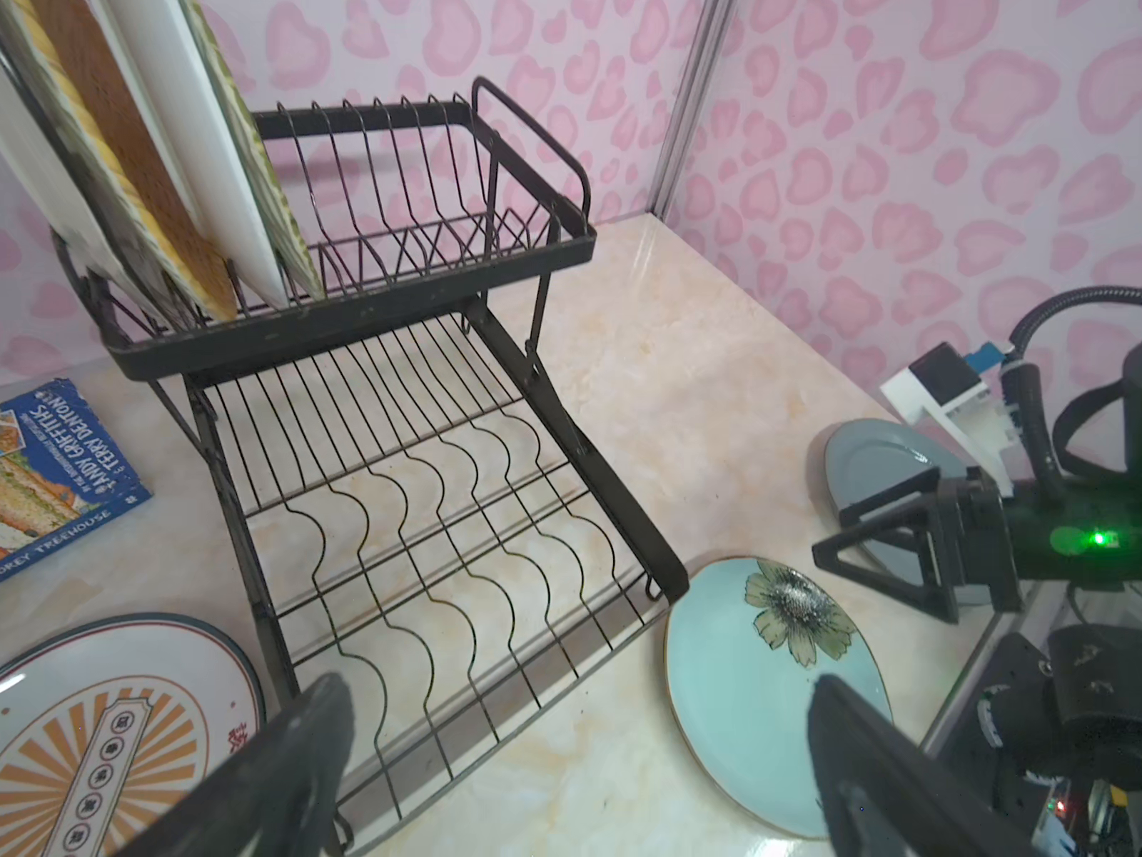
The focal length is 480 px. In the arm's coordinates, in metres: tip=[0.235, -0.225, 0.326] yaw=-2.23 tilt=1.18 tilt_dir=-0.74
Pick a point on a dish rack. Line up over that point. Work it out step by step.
Dish rack: pixel (457, 560)
Where the gripper would land: (486, 819)
Offset right in the picture: about -0.045 m
Offset up in the picture: about 0.171 m
Picture right, in the arm's axes = (cos(yaw), sin(yaw)) = (cos(-2.23), sin(-2.23)) = (-0.612, -0.790)
Picture up, in the arm's axes = (-sin(yaw), cos(yaw)) = (0.790, -0.612)
Move = offset right * picture right + offset up * picture up = -0.045 * (-0.612, -0.790) + 0.171 * (0.790, -0.612) = (0.163, -0.069) m
New position = tip + move = (0.235, -0.225) + (0.163, -0.069) = (0.398, -0.294) m
Length of the move = sqrt(0.163^2 + (-0.069)^2) = 0.177 m
Lined up before moving (within 0.02 m)? 0.177 >= 0.02, so no
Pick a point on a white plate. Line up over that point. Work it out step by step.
White plate: pixel (86, 736)
Where the gripper would land: (486, 819)
Offset right in the picture: about -0.266 m
Offset up in the picture: about 0.040 m
Picture right, in the arm's axes = (cos(yaw), sin(yaw)) = (cos(-2.23), sin(-2.23)) = (-0.612, -0.790)
Picture up, in the arm's axes = (-sin(yaw), cos(yaw)) = (0.790, -0.612)
Move = offset right * picture right + offset up * picture up = -0.266 * (-0.612, -0.790) + 0.040 * (0.790, -0.612) = (0.194, 0.186) m
New position = tip + move = (0.235, -0.225) + (0.194, 0.186) = (0.429, -0.039) m
Length of the move = sqrt(0.194^2 + 0.186^2) = 0.269 m
Lined up before moving (within 0.02 m)? 0.269 >= 0.02, so no
